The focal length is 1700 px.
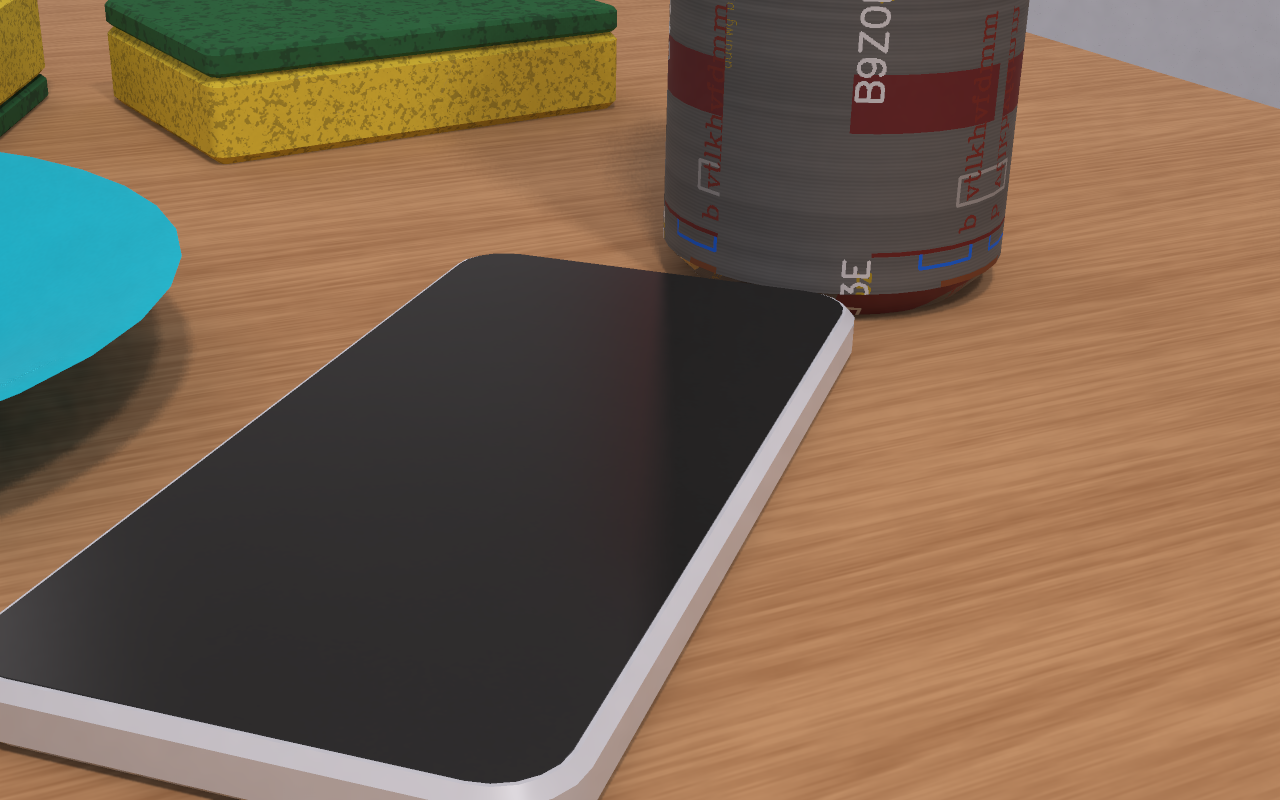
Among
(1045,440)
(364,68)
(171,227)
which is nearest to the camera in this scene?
(1045,440)

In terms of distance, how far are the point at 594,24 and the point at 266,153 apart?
0.295 feet

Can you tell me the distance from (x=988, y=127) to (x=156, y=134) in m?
0.206

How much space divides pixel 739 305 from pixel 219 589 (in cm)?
11.5

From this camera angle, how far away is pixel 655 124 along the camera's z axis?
419 millimetres

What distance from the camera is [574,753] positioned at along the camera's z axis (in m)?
0.165

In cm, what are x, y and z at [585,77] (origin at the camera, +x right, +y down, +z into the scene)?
(-1.4, -8.0, 42.3)

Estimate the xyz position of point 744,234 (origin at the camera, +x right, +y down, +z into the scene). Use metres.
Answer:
(0.018, -0.029, 0.294)

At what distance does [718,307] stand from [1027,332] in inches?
2.23

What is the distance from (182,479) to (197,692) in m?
0.050

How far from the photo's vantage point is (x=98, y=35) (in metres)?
0.499

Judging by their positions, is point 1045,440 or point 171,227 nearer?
point 1045,440

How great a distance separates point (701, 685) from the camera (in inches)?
7.53

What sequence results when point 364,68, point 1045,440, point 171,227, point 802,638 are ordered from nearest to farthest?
point 802,638, point 1045,440, point 171,227, point 364,68

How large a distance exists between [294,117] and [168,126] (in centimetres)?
3.5

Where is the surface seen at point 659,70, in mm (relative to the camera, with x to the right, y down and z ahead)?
(5, -92, 473)

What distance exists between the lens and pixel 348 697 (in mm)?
173

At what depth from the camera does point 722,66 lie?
286 millimetres

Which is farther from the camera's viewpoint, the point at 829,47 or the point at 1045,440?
the point at 829,47

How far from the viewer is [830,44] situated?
0.904 feet

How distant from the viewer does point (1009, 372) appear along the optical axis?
27.8cm

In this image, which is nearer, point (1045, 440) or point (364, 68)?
point (1045, 440)

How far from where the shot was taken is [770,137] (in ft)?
0.934
